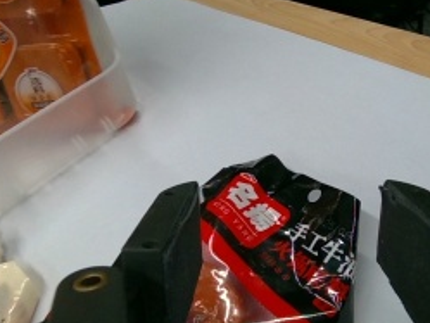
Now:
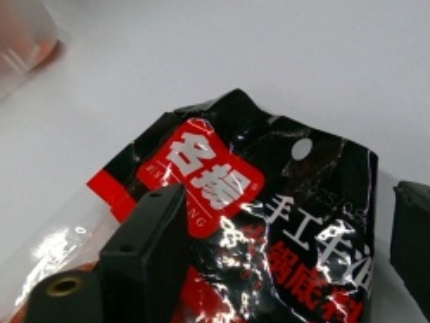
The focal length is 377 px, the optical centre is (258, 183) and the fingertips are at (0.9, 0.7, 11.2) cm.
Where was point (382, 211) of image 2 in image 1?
[363, 234]
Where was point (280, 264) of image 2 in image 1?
[299, 264]
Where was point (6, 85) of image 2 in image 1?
[97, 140]
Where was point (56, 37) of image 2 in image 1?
[135, 108]
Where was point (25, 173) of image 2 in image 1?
[115, 204]
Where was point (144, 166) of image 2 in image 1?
[211, 202]
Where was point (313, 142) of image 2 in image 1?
[321, 191]
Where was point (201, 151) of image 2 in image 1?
[248, 194]
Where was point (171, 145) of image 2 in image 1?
[229, 190]
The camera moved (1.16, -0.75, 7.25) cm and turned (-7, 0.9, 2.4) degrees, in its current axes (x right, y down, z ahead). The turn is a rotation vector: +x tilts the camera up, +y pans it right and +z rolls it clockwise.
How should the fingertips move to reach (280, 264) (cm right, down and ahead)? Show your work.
Match in image 1: (299, 264)
Lens distortion: small
Corrected for the turn = (299, 264) rotated by (7, -0.9, -2.4) degrees = (295, 215)
Shift in y = 215 − 264 = -49 px
Pixels from centre = 215 − 183 = 32 px
Depth = (focal length × move down − pixels from centre × move ahead) ÷ shift = (377 × (-0.75) − 32 × 7.25) ÷ (-49) = (-282.75 − 232) ÷ (-49) = -514.75 ÷ (-49) = 10.5 cm
Right of the camera = (x − centre x) × depth ÷ focal length = (280 − 258) × 10.5 ÷ 377 = 0.6 cm
Down from the camera = (y − centre y) × depth ÷ focal length = (264 − 183) × 10.5 ÷ 377 = 2.3 cm
Offset = (right, down, depth) − fingertips = (0.6, 2.3, 10.5) − (0.9, 0.7, 11.2) = (-0.3, 1.6, -0.7) cm
Between the fingers? maybe
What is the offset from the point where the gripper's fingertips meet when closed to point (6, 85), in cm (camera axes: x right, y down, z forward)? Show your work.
Match in image 1: (97, 140)
Lens distortion: small
Corrected for the turn = (97, 140) rotated by (7, -0.9, -2.4) degrees = (84, 99)
Shift in x = 84 − 6 = 78 px
Pixels from centre = 84 − 258 = -174 px
Depth = (focal length × move right − pixels from centre × move ahead) ÷ shift = (377 × 1.16 − (-174) × 7.25) ÷ 78 = (437.32 − (-1261.5)) ÷ 78 = 1698.82 ÷ 78 = 21.8 cm
Right of the camera ≈ -14.8 cm
Down from the camera ≈ -5.7 cm
Offset = (right, down, depth) − fingertips = (-14.8, -5.7, 21.8) − (0.9, 0.7, 11.2) = (-15.7, -6.4, 10.6) cm
Between the fingers? no
